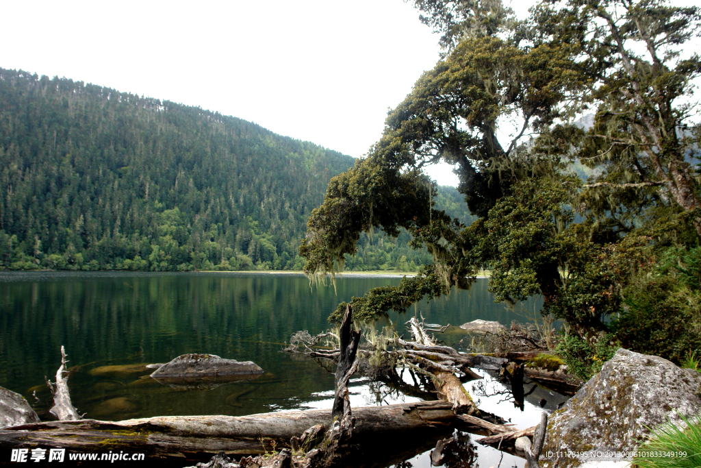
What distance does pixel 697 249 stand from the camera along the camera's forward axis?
949 centimetres

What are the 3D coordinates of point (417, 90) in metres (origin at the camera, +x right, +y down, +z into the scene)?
(2.48, -5.35, 13.66)

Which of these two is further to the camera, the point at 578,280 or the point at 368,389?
the point at 368,389

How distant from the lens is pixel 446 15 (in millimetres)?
17062

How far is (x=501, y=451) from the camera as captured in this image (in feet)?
26.4

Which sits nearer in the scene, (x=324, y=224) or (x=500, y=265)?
(x=500, y=265)

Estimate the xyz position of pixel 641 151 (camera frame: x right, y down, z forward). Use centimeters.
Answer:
(1049, -297, 1325)

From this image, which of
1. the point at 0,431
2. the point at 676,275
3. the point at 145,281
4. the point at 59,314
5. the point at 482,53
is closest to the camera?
the point at 0,431

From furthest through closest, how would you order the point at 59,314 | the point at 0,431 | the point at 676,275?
1. the point at 59,314
2. the point at 676,275
3. the point at 0,431

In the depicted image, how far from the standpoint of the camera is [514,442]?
8102 mm

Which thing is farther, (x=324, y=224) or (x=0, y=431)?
(x=324, y=224)

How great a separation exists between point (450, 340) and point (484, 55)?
53.1 feet

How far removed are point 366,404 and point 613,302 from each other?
779 cm

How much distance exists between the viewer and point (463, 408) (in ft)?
31.8

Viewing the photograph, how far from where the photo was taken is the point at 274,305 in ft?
133

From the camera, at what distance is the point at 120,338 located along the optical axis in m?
22.2

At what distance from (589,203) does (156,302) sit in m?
40.8

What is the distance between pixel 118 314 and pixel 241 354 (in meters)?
18.3

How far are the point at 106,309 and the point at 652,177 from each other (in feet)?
131

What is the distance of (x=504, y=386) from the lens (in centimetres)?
1388

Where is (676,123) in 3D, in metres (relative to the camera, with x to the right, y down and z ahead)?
(11.11, -3.76, 12.52)

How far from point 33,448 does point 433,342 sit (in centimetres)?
1530

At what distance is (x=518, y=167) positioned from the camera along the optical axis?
13422 mm
